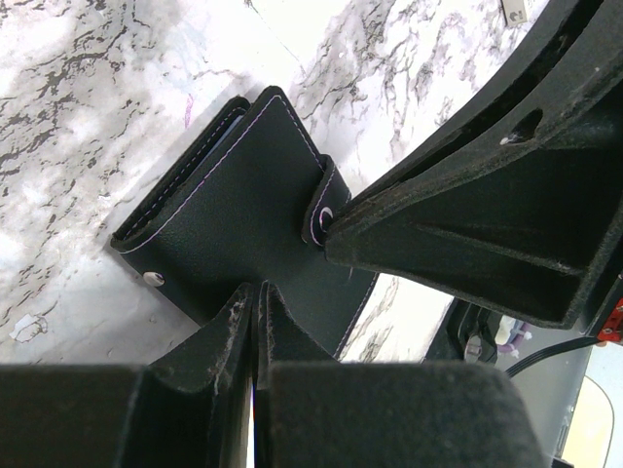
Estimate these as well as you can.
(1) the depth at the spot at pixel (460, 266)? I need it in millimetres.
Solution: Roughly 142 millimetres.
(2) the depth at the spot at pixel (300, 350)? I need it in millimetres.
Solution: Roughly 86 millimetres.
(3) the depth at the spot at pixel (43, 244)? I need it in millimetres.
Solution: Roughly 110 millimetres.
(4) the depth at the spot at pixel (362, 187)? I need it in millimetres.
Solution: Roughly 222 millimetres.
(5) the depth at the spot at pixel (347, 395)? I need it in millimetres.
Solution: Roughly 33 millimetres.
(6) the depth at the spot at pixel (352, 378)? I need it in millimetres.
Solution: Roughly 34 millimetres.
